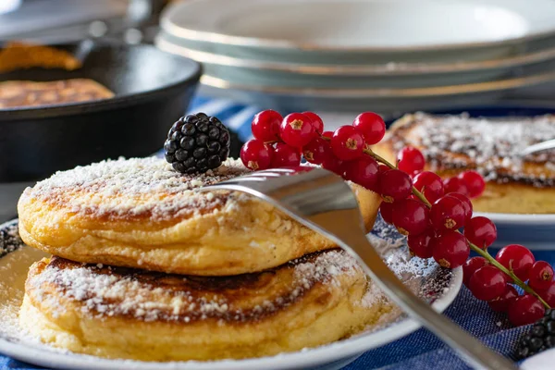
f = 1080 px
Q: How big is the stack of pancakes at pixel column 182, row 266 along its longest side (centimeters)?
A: Looks like 11 centimetres.
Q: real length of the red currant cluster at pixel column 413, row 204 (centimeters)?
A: About 11 centimetres.
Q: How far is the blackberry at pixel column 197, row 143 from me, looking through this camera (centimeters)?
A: Somewhere near 34 centimetres.
